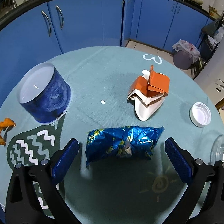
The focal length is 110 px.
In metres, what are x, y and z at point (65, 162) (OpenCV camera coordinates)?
(-0.042, 0.044, 0.080)

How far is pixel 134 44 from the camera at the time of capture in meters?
1.184

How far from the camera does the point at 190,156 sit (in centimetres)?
6.7

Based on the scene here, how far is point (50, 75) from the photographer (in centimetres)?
11.1

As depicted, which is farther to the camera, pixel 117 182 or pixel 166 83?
pixel 166 83

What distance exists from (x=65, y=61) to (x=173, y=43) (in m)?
1.342

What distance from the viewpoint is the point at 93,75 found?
0.175 m

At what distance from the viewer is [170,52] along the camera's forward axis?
1.090 m

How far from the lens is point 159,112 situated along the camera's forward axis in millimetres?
141

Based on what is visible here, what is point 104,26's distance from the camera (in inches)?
21.92

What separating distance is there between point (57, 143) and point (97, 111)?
2.81 inches

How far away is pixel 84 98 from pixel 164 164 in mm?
143

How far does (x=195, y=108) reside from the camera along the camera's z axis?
13.0cm

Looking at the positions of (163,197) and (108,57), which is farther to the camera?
(108,57)

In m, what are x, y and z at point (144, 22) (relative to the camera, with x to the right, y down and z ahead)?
(0.353, -1.053, 0.893)

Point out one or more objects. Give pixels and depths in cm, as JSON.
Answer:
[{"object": "white cap", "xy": [200, 116], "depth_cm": 12.5}, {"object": "teal tablecloth", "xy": [104, 77], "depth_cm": 17.2}, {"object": "blue tub", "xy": [43, 92], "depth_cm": 10.3}, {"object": "white crumb", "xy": [102, 102], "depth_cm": 15.1}, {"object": "folded orange-and-white carton", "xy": [149, 91], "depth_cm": 12.9}, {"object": "crumpled blue foil wrapper", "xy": [121, 143], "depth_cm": 10.3}]

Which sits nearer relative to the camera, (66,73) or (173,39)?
(66,73)

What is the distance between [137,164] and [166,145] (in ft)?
0.132
